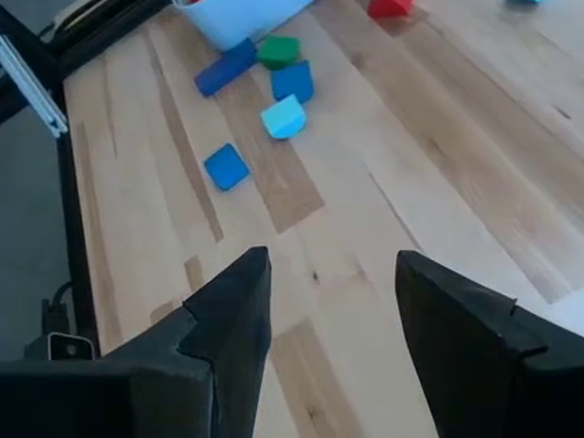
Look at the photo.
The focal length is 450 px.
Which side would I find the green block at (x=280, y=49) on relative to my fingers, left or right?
Left
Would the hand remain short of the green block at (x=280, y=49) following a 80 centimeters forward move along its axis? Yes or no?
No
